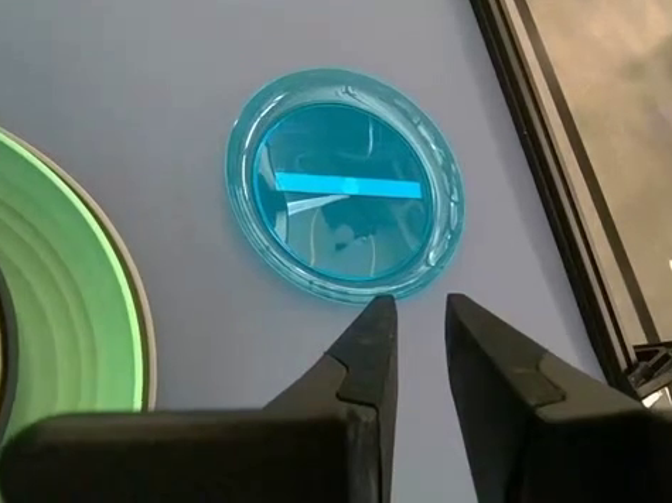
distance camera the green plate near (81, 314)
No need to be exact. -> 20 centimetres.
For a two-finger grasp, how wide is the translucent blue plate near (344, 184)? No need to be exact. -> 16 centimetres.
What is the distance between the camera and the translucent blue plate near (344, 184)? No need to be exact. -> 30 centimetres.
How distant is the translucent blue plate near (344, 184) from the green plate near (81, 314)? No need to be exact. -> 17 centimetres.
